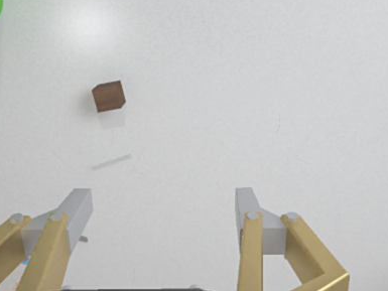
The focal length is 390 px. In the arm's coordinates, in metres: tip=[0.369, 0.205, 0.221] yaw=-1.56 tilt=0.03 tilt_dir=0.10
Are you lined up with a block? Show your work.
Block: at (109, 95)
Going straight down, the gripper lands at: (190, 78)
Offset right in the image ~ -0.079 m
Offset up in the image ~ -0.012 m
Image right, in the arm's axes = (cos(yaw), sin(yaw)) = (cos(-1.56), sin(-1.56)) = (0.011, -1.000)
Image up, in the arm's axes = (-sin(yaw), cos(yaw)) = (1.000, 0.011)
Move = offset right * image right + offset up * image up = -0.079 * (0.011, -1.000) + (-0.012) * (1.000, 0.011) = (-0.013, 0.079) m
New position = tip + move = (0.369, 0.205) + (-0.013, 0.079) = (0.356, 0.284) m
Distance to move = sqrt((-0.013)**2 + 0.079**2) = 0.080 m
Lined up (within 0.02 m)? 0.080 >= 0.02, so no
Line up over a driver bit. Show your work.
Driver bit: at (111, 161)
Going straight down, the gripper lands at: (190, 78)
Offset right in the image ~ -0.088 m
Offset up in the image ~ -0.092 m
Image right, in the arm's axes = (cos(yaw), sin(yaw)) = (cos(-1.56), sin(-1.56)) = (0.011, -1.000)
Image up, in the arm's axes = (-sin(yaw), cos(yaw)) = (1.000, 0.011)
Move = offset right * image right + offset up * image up = -0.088 * (0.011, -1.000) + (-0.092) * (1.000, 0.011) = (-0.093, 0.087) m
New position = tip + move = (0.369, 0.205) + (-0.093, 0.087) = (0.276, 0.292) m
Distance to move = sqrt((-0.093)**2 + 0.087**2) = 0.127 m
Lined up before the move (within 0.02 m)? 0.127 >= 0.02, so no
